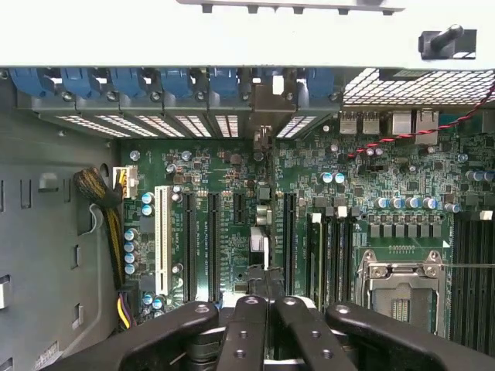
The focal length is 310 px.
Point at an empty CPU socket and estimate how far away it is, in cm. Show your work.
Pixel: (399, 273)
Edges: (355, 290), (445, 293)
Span in the image = sqrt((445 - 355)^2 + (293 - 290)^2) = 90 px
Actual span ≈ 7.7 cm
Depth = focal length * actual span / span in the image = 310 * 7.7 / 90 = 26.5 cm
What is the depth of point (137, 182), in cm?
23.8
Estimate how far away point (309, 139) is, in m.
0.25
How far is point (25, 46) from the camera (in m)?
0.10
